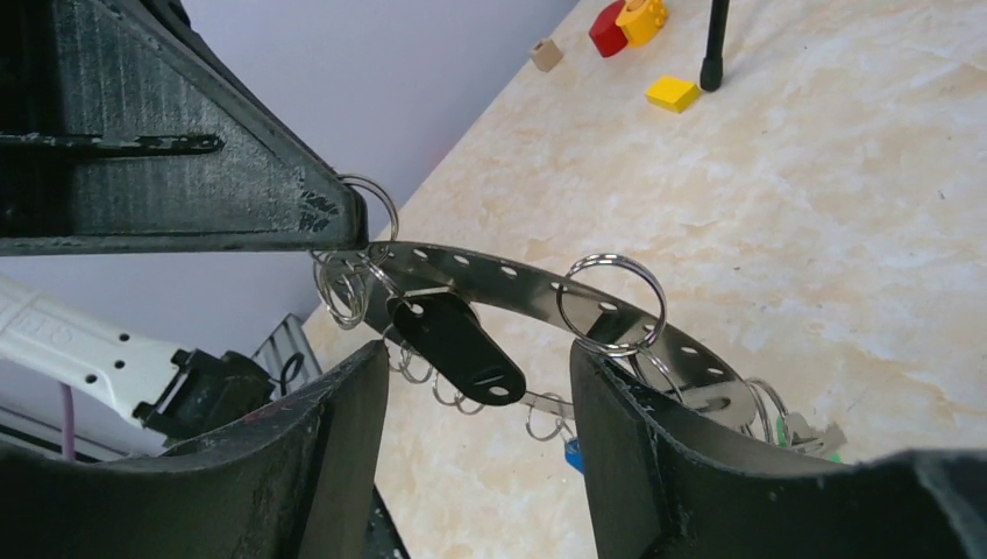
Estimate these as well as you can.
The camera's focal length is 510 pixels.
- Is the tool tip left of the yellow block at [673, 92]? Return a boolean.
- True
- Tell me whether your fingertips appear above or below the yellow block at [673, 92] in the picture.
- Below
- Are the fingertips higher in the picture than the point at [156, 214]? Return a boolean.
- False
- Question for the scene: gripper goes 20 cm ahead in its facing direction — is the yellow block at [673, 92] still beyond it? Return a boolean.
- True
